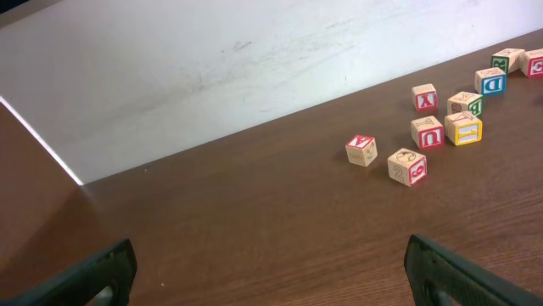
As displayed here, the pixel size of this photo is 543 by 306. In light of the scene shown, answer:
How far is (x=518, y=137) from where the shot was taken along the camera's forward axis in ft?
1.089

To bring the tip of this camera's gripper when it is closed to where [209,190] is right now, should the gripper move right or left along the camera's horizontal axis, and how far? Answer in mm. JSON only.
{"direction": "left", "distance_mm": 108}

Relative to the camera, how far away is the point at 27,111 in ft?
1.996

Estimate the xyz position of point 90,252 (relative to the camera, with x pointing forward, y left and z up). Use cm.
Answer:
(44.1, 29.4, -15.8)

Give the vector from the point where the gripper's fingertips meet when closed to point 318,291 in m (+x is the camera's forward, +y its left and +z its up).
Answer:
(0.161, -0.044, -0.095)

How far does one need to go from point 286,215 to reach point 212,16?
0.407m

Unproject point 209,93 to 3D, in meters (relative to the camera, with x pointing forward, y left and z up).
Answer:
(0.601, 0.138, 0.133)

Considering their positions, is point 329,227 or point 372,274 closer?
point 372,274

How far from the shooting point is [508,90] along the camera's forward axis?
41.9cm

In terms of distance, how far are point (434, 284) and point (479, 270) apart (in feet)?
0.042

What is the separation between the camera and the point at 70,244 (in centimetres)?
48.2

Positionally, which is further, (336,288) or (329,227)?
(329,227)

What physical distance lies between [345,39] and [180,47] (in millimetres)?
335

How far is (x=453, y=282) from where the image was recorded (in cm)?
7.0

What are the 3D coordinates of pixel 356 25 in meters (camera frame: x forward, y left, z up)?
(0.544, -0.167, 0.254)

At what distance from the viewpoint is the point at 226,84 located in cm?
59.3

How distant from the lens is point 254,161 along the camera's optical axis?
50.4 centimetres

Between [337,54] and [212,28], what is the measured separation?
257 mm

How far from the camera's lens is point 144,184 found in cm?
58.4

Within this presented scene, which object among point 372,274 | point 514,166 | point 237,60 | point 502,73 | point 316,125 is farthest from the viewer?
point 237,60

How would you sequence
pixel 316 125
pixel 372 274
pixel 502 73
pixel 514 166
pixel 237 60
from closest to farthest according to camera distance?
1. pixel 372 274
2. pixel 514 166
3. pixel 502 73
4. pixel 316 125
5. pixel 237 60

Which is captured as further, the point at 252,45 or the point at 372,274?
the point at 252,45

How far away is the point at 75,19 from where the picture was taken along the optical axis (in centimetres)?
52.5

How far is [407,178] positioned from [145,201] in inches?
17.63

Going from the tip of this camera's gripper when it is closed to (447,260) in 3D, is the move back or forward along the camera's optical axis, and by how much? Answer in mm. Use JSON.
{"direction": "back", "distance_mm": 20}

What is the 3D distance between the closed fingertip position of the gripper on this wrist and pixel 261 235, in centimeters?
25.6

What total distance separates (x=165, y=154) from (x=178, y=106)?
13.0cm
